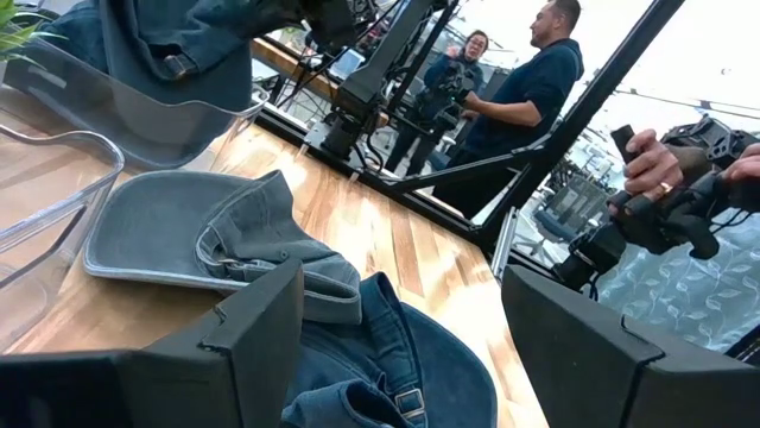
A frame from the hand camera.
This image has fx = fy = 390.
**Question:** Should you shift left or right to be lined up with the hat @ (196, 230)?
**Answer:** Left.

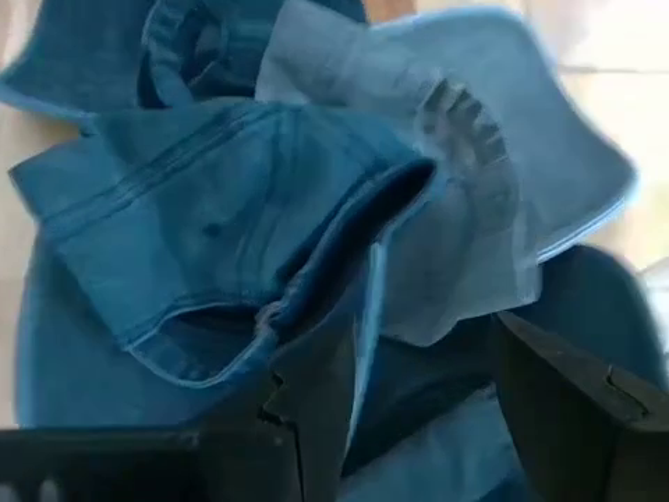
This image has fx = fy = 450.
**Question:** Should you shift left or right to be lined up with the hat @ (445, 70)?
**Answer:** Right.

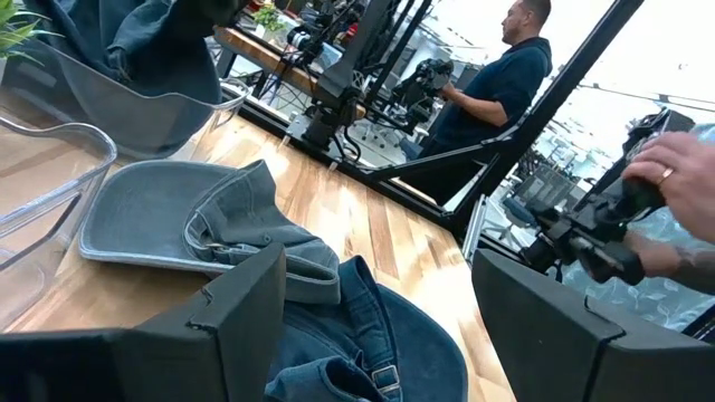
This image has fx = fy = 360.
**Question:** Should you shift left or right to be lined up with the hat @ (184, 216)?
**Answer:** Left.

